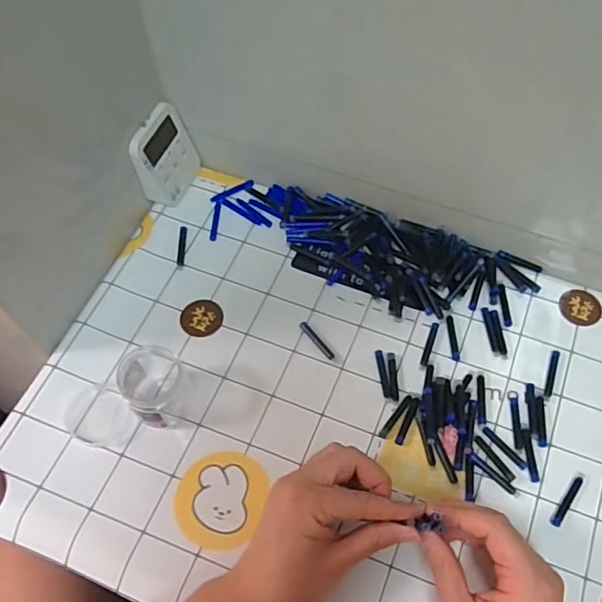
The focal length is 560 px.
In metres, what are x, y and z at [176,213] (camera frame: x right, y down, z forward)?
(-0.131, -0.089, 0.615)

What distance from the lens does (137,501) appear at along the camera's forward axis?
0.448m

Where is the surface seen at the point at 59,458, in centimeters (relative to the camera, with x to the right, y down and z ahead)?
(-20.2, 13.3, 46.7)

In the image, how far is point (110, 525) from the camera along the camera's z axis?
0.439 m

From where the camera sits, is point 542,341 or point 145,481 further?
point 542,341

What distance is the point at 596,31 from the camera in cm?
39.4

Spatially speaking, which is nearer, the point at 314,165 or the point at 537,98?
the point at 537,98

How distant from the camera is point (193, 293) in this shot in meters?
0.560

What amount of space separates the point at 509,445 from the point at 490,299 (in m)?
0.150

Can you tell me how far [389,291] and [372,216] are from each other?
0.284 feet

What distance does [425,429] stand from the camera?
474 mm

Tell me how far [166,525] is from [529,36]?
46.0 cm

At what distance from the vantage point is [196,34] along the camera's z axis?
55.0 cm

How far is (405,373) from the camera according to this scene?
507 mm

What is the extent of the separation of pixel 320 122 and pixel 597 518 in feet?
1.430

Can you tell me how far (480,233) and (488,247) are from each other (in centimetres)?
1.8

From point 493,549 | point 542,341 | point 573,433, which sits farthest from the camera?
point 542,341

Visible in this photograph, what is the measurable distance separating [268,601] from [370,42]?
0.445m

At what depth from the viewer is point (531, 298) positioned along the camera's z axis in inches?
21.73

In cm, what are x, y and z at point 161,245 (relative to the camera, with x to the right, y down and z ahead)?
(-14.2, -5.4, 59.0)

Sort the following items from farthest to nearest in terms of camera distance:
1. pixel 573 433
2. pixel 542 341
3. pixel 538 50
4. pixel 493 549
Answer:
pixel 542 341, pixel 573 433, pixel 538 50, pixel 493 549

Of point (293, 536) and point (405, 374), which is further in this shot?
point (405, 374)

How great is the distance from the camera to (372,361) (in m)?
0.514
